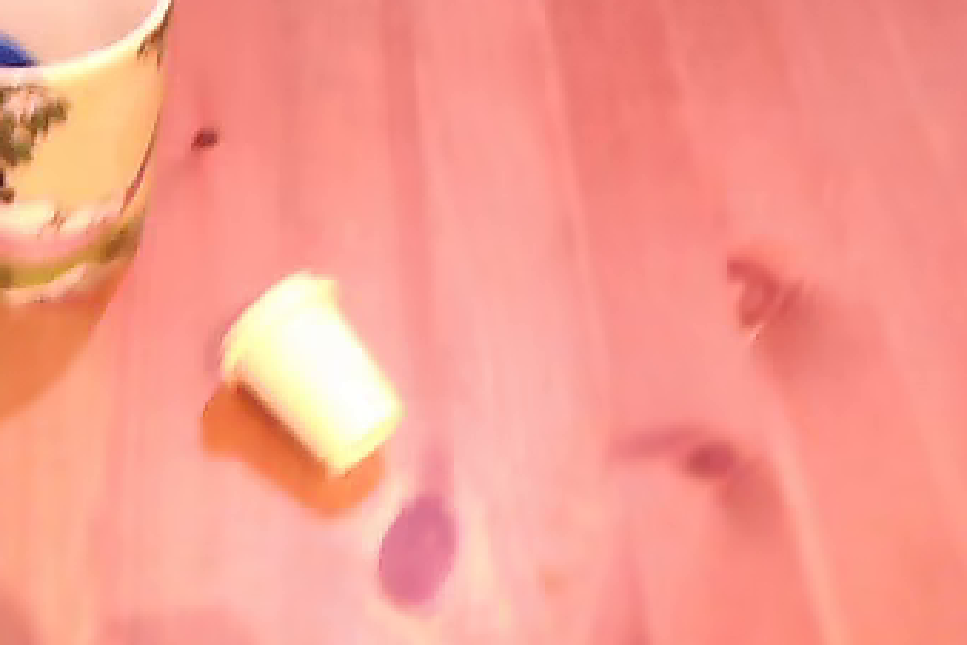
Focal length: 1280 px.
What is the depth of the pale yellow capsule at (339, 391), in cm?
32.0
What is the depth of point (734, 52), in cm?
46.2
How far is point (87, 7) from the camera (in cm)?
33.9
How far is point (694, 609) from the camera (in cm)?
32.9
